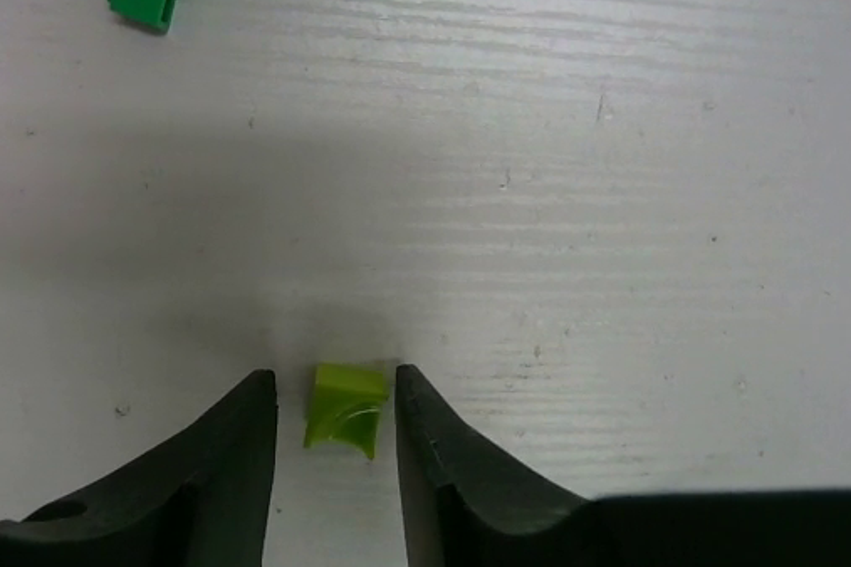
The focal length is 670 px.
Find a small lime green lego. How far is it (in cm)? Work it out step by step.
Position in the image: (349, 395)
Edges: (341, 441), (355, 367)
Span in pixels = sqrt((355 - 341)^2 + (441 - 367)^2) = 75 px
Physical span: about 1.7 cm
Distance = focal length * physical span / span in pixels = 670 * 1.7 / 75 = 15.2 cm
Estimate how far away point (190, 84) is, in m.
0.135
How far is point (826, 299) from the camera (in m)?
0.151
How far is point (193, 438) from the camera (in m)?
0.100
